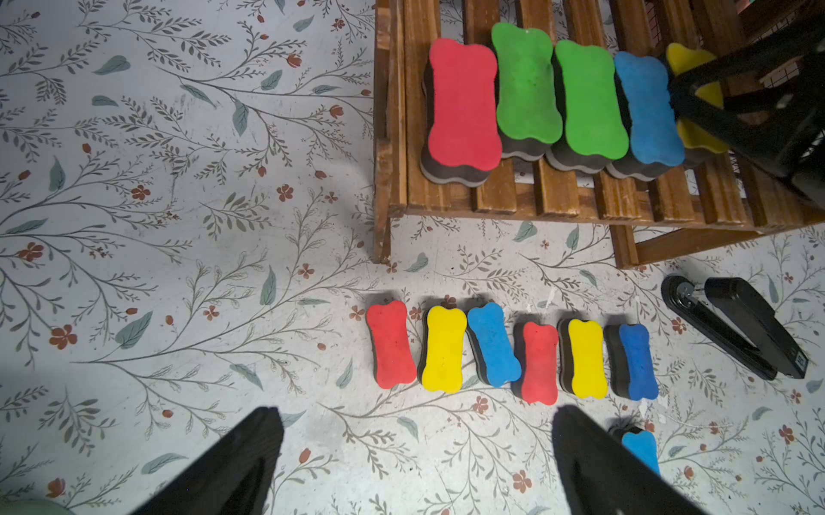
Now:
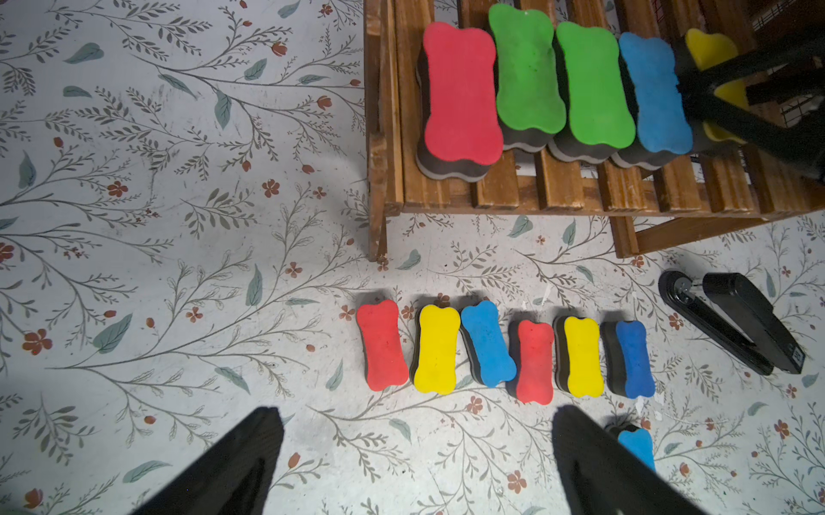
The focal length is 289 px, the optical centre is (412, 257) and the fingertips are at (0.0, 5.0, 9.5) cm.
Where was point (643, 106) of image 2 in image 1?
[636, 120]
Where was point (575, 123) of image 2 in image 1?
[570, 134]
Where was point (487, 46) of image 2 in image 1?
[490, 61]
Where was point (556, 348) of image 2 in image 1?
[560, 350]
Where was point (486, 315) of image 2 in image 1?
[491, 316]
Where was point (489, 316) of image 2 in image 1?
[495, 318]
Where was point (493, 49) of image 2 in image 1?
[494, 63]
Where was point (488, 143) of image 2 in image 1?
[488, 150]
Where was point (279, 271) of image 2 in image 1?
[292, 272]
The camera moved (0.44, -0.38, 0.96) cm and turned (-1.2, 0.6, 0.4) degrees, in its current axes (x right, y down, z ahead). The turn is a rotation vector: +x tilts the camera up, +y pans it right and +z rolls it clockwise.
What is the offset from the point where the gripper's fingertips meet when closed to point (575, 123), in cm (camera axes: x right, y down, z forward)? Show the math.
In image 1: (570, 134)
Lens distortion: small
Corrected for the turn = (570, 134) rotated by (1.2, -0.6, -0.4) degrees = (567, 126)
Parallax in x = 567 - 575 = -8 px, too small to triangulate
Depth by eye: about 14.6 cm
Right of the camera: about 8.2 cm
Down from the camera: about -6.4 cm
From the fingertips = (right, down, depth) - fingertips = (8.2, -6.4, 14.6) - (0.0, 5.0, 9.5) = (8.2, -11.4, 5.1) cm
Between the fingers? no
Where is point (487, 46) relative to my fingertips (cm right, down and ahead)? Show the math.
In image 1: (490, 61)
Lens distortion: small
Corrected for the turn = (490, 61) rotated by (1.2, -0.6, -0.4) degrees = (486, 52)
Parallax in y = 52 - 46 = 6 px, too small to triangulate
Depth by eye: about 14.5 cm
Right of the camera: about 3.8 cm
Down from the camera: about -9.9 cm
From the fingertips = (right, down, depth) - fingertips = (3.8, -9.9, 14.5) - (0.0, 5.0, 9.5) = (3.8, -14.9, 5.0) cm
Between the fingers? no
